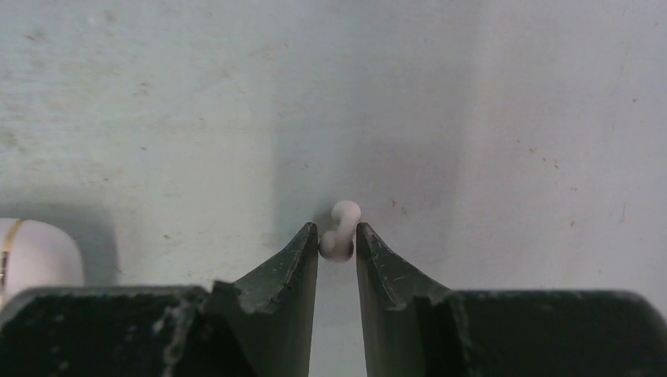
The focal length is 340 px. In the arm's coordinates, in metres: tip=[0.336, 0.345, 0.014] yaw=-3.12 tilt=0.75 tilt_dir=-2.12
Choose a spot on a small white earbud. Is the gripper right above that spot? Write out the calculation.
Small white earbud: at (337, 243)
Going straight down, the gripper lands at: (334, 229)
Error right in the image: about -0.003 m
Error up in the image: about -0.003 m
Image right, in the arm's axes = (cos(yaw), sin(yaw)) = (cos(-3.12), sin(-3.12)) = (-1.000, -0.022)
Image up, in the arm's axes = (-sin(yaw), cos(yaw)) = (0.022, -1.000)
Move = error right * image right + error up * image up = -0.003 * (-1.000, -0.022) + (-0.003) * (0.022, -1.000) = (0.003, 0.003) m
Goal = tip + move = (0.336, 0.345) + (0.003, 0.003) = (0.339, 0.348) m
Distance to move = sqrt(0.003^2 + 0.003^2) = 0.004 m
Lined up (within 0.02 m)? 0.004 < 0.02, so yes
